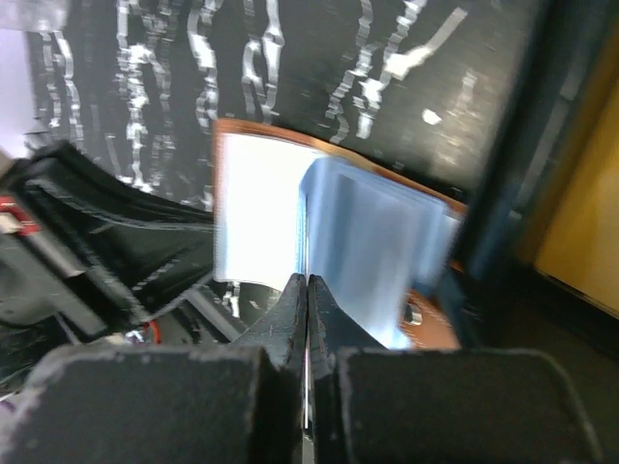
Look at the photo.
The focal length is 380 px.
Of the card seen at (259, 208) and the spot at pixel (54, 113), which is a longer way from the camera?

It's the spot at pixel (54, 113).

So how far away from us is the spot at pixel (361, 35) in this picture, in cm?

Looks like 17 cm.

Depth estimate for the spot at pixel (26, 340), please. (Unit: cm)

About 28 cm from the camera.

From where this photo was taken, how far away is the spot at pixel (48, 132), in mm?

456 mm, roughly.

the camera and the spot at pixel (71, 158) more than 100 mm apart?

yes

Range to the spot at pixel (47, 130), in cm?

Roughly 46 cm from the viewpoint.

